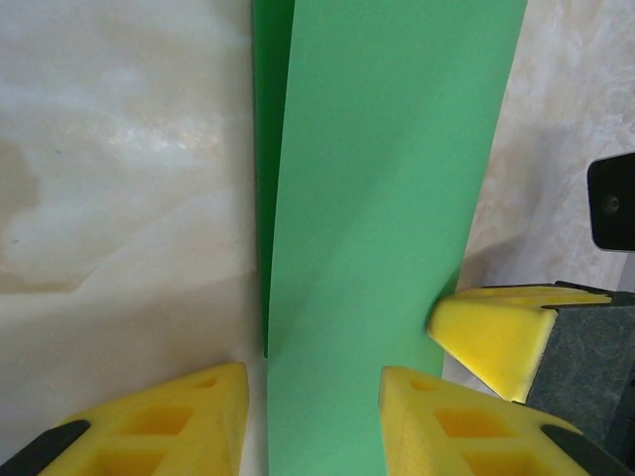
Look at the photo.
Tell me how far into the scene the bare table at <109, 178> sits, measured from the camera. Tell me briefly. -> About 6.4 cm from the camera.
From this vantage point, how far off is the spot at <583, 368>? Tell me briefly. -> 12.5 cm, roughly.
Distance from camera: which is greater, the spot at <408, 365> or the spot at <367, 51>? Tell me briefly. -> the spot at <408, 365>
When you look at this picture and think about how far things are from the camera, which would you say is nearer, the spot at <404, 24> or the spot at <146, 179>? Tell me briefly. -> The spot at <146, 179> is closer to the camera.
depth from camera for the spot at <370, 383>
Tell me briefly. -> I'd say 13.7 cm.
